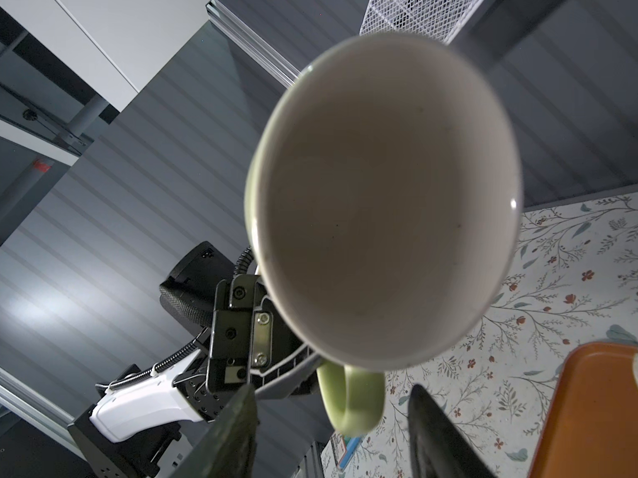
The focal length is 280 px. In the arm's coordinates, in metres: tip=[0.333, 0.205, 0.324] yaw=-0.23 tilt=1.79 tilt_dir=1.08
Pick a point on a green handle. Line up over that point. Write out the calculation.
Green handle: pixel (353, 387)
Where the gripper would land: (348, 414)
Offset right in the image ≈ 0.008 m
Offset up in the image ≈ 0.000 m
Image right, in the arm's axes = (cos(yaw), sin(yaw)) = (cos(-0.23), sin(-0.23)) = (0.974, -0.228)
Image up, in the arm's axes = (-sin(yaw), cos(yaw)) = (0.228, 0.974)
Move = offset right × image right + offset up × image up = 0.008 × (0.974, -0.228) + 0.000 × (0.228, 0.974) = (0.008, -0.002) m
Target = tip + move = (0.333, 0.205) + (0.008, -0.002) = (0.341, 0.203) m
Distance to move = √(0.008² + (-0.002)²) = 0.008 m
Lined up to begin with (within 0.02 m)? 0.008 < 0.02, so yes
